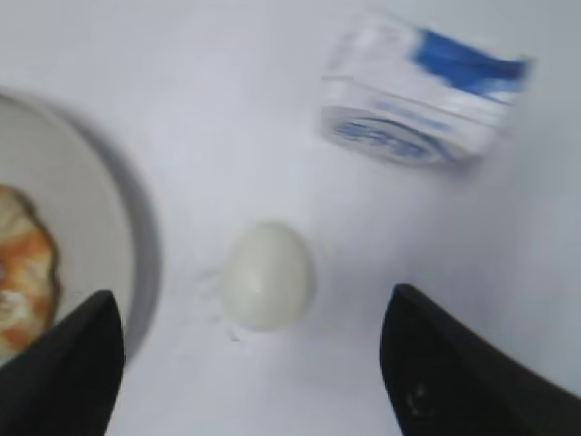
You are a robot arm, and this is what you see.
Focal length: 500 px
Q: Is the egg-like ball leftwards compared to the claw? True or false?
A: False
